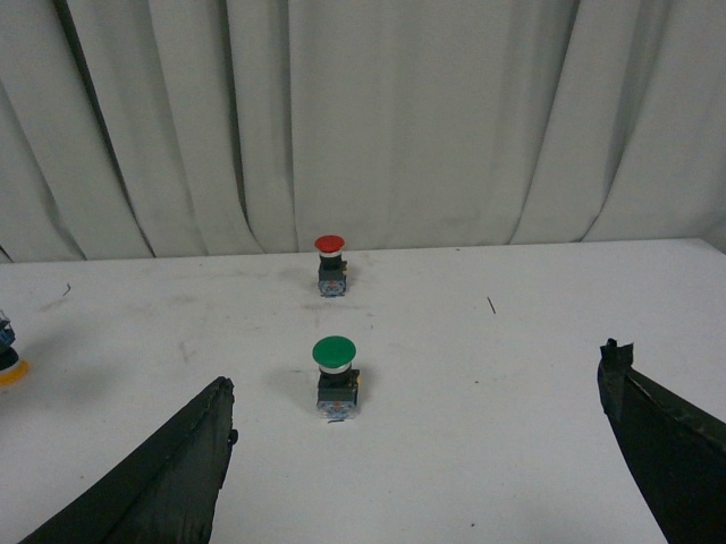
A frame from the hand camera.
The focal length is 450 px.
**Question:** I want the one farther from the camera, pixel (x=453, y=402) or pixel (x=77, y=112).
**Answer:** As for pixel (x=453, y=402) and pixel (x=77, y=112), the farther away is pixel (x=77, y=112).

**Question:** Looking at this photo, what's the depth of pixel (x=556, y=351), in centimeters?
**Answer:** In camera coordinates, pixel (x=556, y=351) has a depth of 50.7 centimeters.

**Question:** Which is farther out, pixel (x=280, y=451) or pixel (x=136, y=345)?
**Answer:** In this photo, of pixel (x=280, y=451) and pixel (x=136, y=345), the more distant one is pixel (x=136, y=345).

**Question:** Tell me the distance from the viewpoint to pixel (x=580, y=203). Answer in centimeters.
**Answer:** The camera sees pixel (x=580, y=203) at a depth of 68.1 centimeters.

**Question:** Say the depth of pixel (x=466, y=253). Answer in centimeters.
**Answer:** Along the camera's viewing axis, pixel (x=466, y=253) is 71.0 centimeters out.

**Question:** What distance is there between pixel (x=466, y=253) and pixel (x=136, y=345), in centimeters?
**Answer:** The distance from pixel (x=466, y=253) to pixel (x=136, y=345) is 48.1 centimeters.

